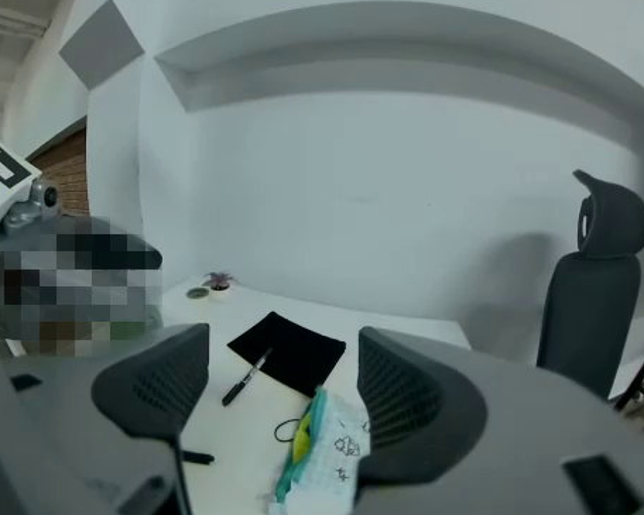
Of the surface at (x=171, y=38) and the surface at (x=187, y=82), the lower depth value goes to the surface at (x=171, y=38).
Looking at the surface at (x=225, y=336) and the surface at (x=245, y=103), the camera sits closer to the surface at (x=225, y=336).
Looking through the camera, the surface at (x=269, y=64) is about 44.6 cm away.
